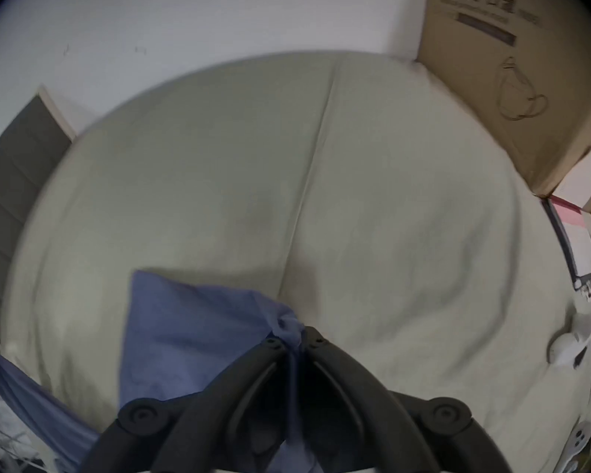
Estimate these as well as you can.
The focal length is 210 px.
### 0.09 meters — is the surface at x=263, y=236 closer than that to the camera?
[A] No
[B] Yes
A

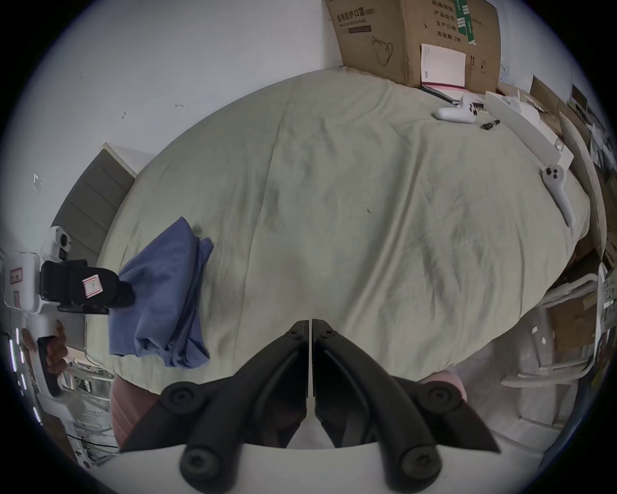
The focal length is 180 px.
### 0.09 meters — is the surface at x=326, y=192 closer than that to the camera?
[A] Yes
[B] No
B

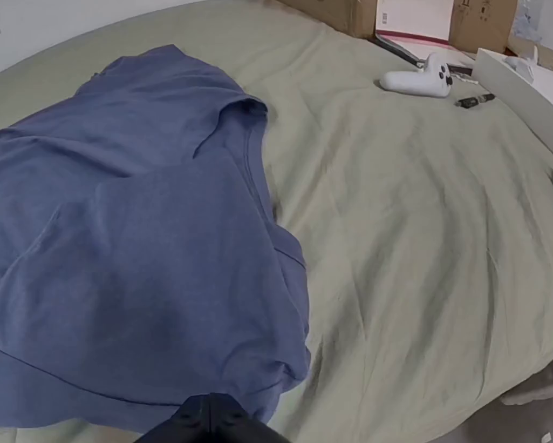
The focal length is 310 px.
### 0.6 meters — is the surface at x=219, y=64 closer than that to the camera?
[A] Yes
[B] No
A

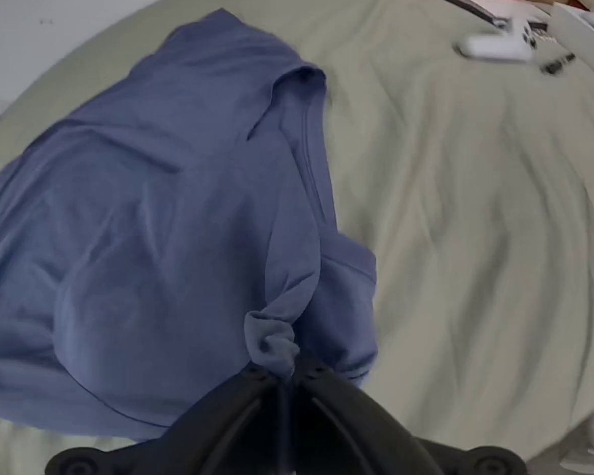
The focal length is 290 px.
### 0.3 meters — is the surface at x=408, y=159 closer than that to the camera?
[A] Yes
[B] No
A

